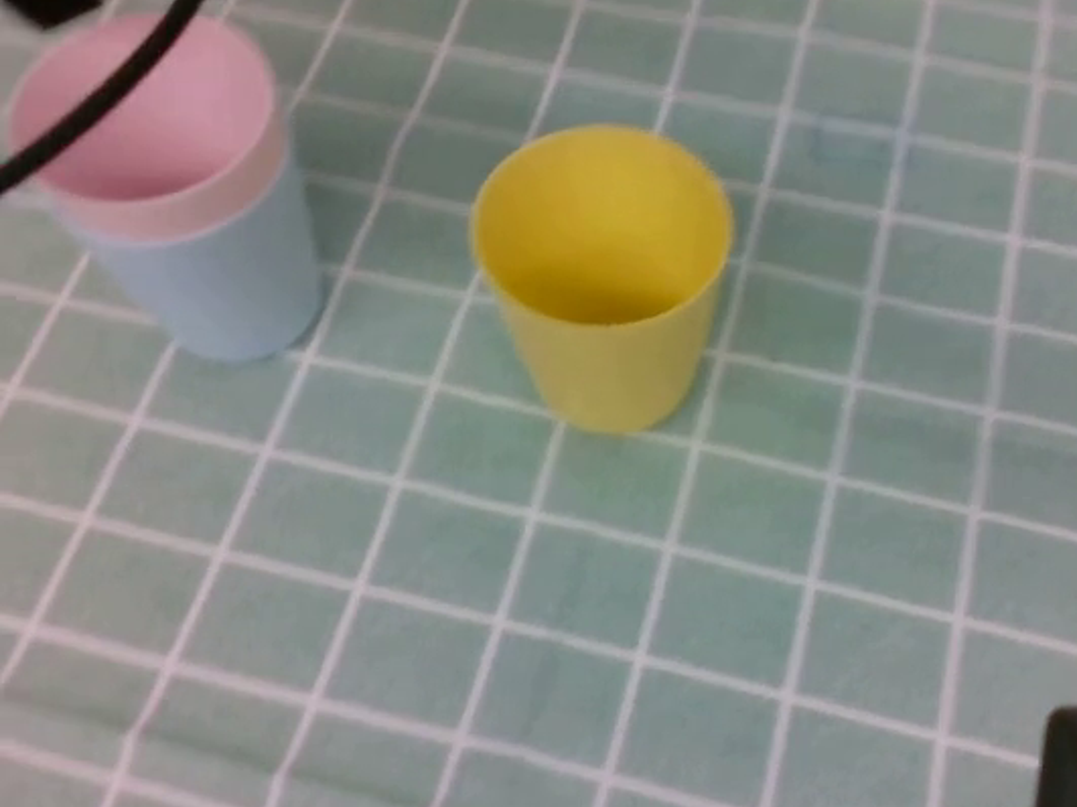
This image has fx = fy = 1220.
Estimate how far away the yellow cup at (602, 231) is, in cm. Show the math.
Real size ≈ 10.1 cm
Opposite edges: (559, 132), (679, 405)
Apparent size = √((679 − 559)² + (405 − 132)²) = 298 px
Depth = focal length × real size / apparent size = 1220 × 10.1 / 298 = 41.3 cm
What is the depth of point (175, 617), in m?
0.401
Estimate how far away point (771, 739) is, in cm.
38.4
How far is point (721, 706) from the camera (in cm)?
38.8
